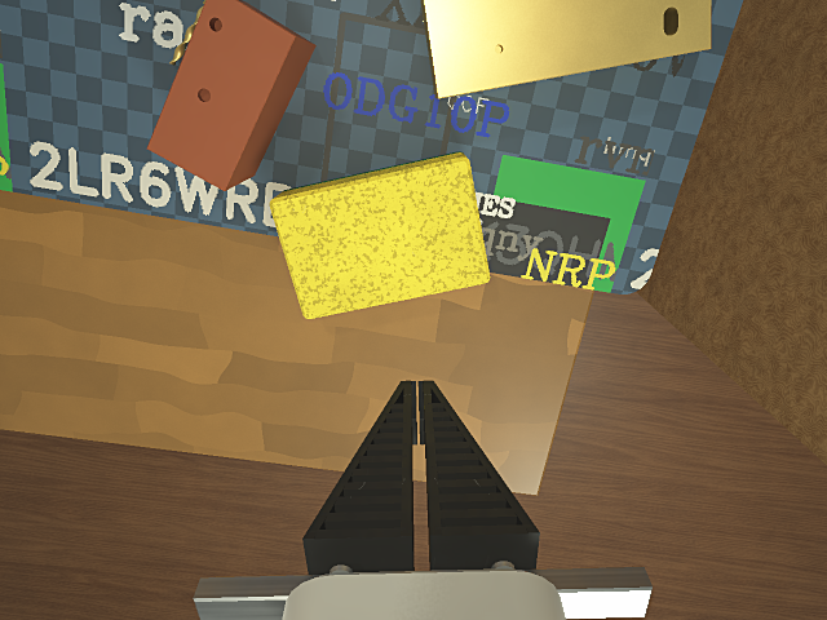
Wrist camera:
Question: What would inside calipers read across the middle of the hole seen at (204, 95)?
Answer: approx. 0.6 centimetres

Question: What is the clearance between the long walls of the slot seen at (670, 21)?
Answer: approx. 0.7 centimetres

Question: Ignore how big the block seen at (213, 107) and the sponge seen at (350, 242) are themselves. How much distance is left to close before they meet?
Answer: approx. 1.9 centimetres

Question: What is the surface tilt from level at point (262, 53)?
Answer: approx. 0 deg

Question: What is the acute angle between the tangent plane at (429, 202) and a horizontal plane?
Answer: approx. 0 deg

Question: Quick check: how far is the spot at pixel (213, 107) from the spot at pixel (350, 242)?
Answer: approx. 9.8 centimetres

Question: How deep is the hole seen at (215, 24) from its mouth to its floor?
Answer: approx. 0.7 centimetres

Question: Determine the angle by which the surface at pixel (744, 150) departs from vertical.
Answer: approx. 0 deg

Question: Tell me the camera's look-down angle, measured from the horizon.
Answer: approx. 69 deg

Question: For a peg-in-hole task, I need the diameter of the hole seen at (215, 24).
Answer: approx. 0.6 centimetres

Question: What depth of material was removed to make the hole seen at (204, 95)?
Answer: approx. 0.4 centimetres

